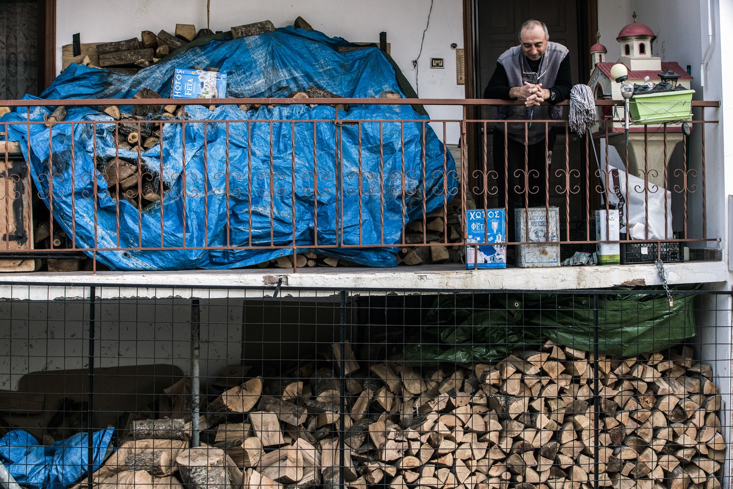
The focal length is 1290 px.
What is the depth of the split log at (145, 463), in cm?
921.1
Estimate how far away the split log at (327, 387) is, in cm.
1046.1
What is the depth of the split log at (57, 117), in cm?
1063.3
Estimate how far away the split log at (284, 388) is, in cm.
1050.8
